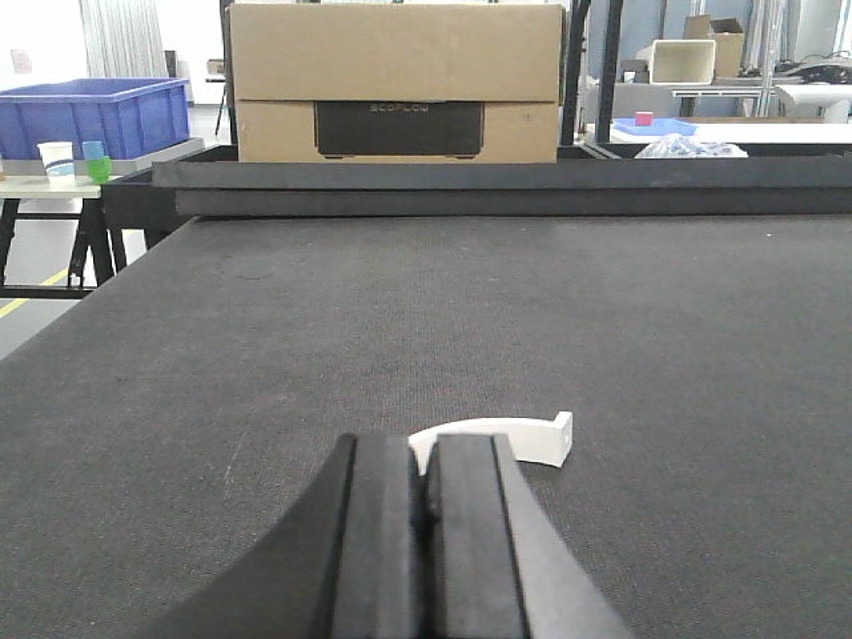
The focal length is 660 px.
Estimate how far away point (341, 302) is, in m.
0.631
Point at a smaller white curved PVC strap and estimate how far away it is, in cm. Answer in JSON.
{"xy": [537, 439], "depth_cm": 38.0}
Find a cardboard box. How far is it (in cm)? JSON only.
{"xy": [341, 83], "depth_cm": 90.8}
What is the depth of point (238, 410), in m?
0.444
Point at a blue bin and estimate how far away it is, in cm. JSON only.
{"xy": [137, 113], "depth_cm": 151.5}
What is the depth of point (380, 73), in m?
0.906
